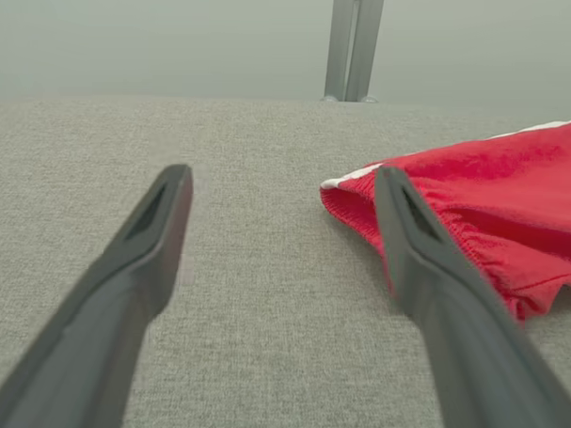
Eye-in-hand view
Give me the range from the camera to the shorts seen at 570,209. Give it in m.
~0.252 m
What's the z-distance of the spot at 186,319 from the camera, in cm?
~24.1 cm
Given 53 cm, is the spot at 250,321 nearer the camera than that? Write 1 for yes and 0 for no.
1
